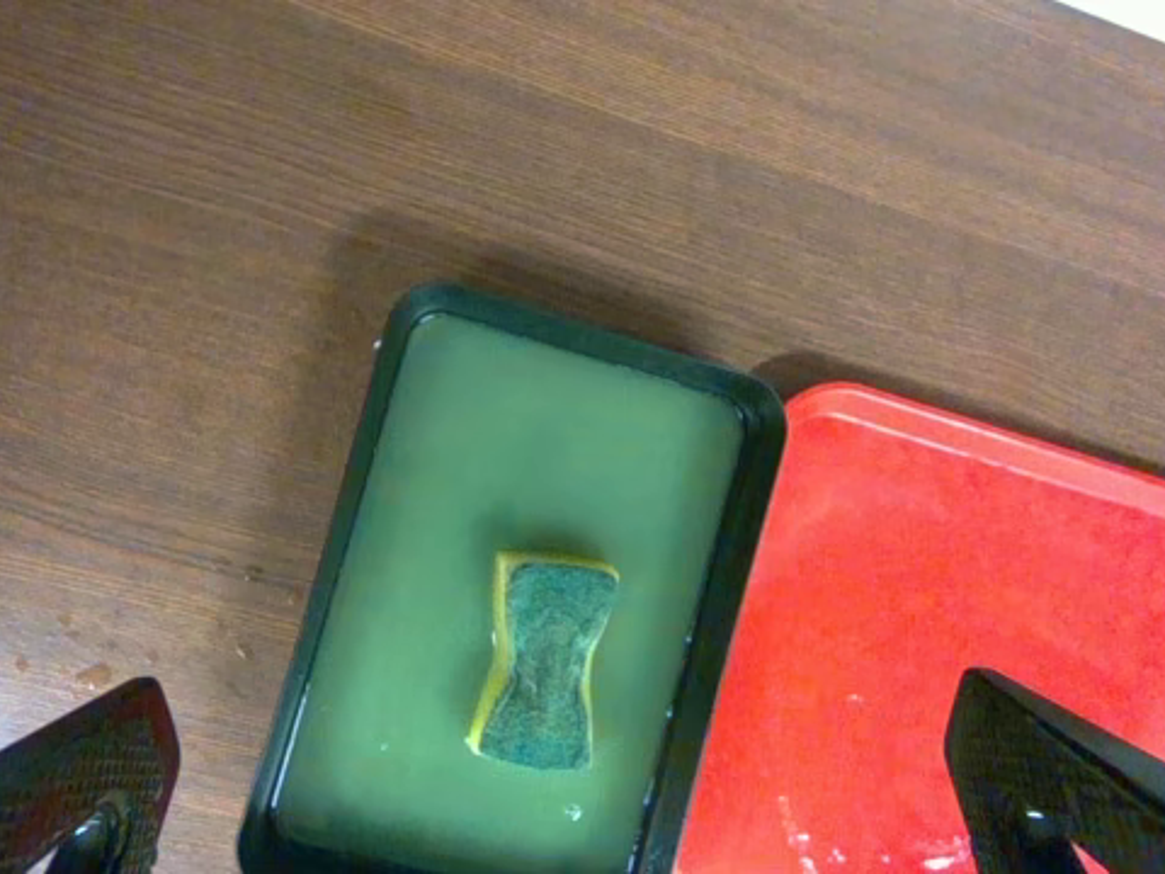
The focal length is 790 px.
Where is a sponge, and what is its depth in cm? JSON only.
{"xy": [530, 729], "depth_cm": 35.2}
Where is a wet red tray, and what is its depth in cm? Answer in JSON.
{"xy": [967, 547], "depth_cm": 42.3}
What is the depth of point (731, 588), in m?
0.373
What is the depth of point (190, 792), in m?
0.356
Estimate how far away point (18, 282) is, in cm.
35.5
